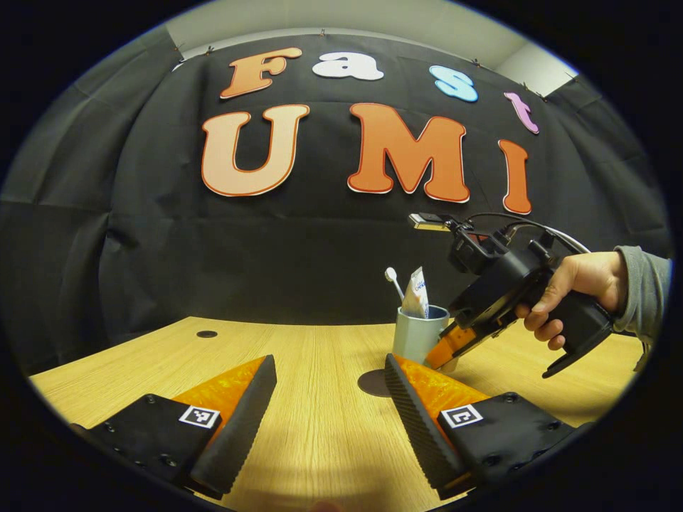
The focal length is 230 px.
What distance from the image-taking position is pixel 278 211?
22.15 inches

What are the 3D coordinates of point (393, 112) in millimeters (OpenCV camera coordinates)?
(161, -489, 542)

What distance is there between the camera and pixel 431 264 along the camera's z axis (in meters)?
0.633

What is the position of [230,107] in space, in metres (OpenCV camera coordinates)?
(-0.328, -0.522, 0.494)

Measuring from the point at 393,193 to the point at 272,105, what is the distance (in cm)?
46.4

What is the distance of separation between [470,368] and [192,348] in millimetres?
608

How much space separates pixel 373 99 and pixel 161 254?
819mm

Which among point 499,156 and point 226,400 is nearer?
point 226,400

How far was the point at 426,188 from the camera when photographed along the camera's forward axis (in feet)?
1.922

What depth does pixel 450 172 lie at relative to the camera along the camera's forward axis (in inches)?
23.00

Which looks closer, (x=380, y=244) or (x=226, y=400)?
(x=226, y=400)

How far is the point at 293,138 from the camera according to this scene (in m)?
0.527

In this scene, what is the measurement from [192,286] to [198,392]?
0.619 metres

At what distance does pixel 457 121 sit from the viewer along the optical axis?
22.13 inches

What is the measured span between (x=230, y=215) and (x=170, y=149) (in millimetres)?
324

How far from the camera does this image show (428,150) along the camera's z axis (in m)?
0.568

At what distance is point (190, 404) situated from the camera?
64 millimetres

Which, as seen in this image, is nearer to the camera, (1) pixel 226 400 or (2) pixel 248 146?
(1) pixel 226 400

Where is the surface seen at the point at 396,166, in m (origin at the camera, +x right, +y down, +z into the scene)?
(0.153, -0.279, 0.567)

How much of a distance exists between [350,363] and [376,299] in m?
0.249

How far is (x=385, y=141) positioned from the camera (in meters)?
0.553
